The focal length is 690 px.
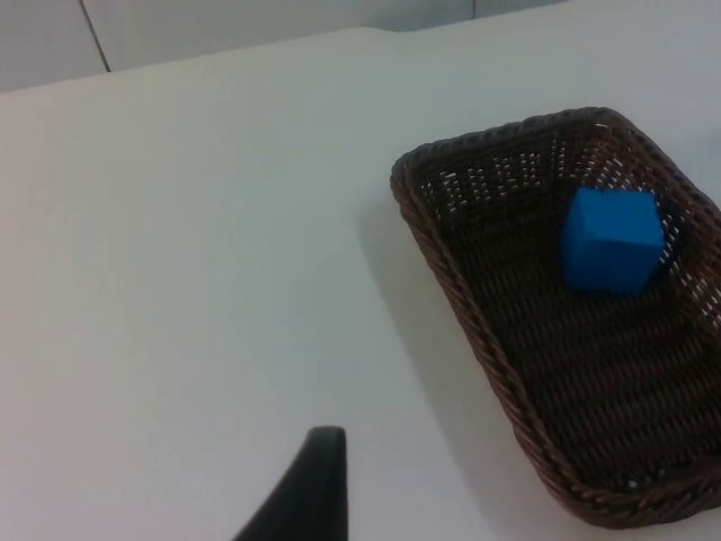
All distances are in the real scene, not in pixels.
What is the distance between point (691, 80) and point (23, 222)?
610 millimetres

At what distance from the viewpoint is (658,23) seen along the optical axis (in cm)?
72.4

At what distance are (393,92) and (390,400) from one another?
1.116 ft

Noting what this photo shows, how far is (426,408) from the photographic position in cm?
44.2

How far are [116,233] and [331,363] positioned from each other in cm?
22.0

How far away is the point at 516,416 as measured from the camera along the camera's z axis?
0.366 metres

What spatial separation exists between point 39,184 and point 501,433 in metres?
0.441

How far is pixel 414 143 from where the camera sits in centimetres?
61.6

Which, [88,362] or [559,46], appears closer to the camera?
[88,362]

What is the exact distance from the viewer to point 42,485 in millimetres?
422

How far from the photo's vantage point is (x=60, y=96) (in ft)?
2.255

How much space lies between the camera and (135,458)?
430mm

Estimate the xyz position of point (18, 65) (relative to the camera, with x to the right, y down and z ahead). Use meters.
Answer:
(-0.339, -0.213, 0.684)

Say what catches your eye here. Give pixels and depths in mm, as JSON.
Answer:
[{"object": "blue cube", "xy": [611, 239], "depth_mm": 445}, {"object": "basket", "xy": [496, 135], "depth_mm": 515}]

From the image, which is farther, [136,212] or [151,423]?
[136,212]

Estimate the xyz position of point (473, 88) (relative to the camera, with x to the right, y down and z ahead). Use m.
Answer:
(0.105, -0.186, 0.665)

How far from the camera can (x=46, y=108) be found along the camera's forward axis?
67.4 centimetres

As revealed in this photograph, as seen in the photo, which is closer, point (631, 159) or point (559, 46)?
point (631, 159)
